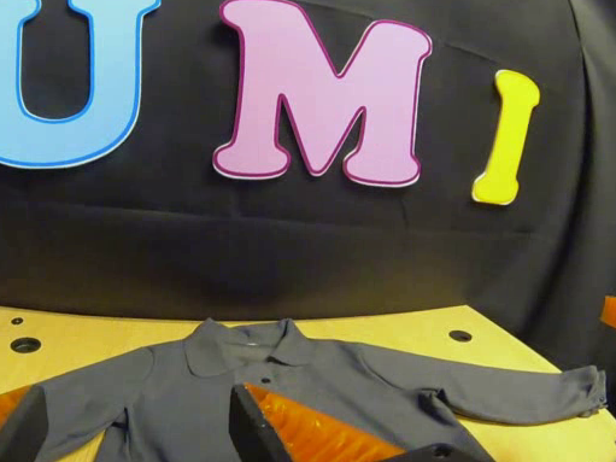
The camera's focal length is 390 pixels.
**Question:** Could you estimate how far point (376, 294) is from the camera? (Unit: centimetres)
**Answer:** About 73.4cm.

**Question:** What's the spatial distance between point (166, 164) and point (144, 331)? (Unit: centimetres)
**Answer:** About 33.8cm.

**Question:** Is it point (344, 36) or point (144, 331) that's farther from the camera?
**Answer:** Point (144, 331).

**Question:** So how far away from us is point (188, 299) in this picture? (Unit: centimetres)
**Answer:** About 63.3cm.

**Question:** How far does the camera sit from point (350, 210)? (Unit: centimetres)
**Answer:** About 62.0cm.

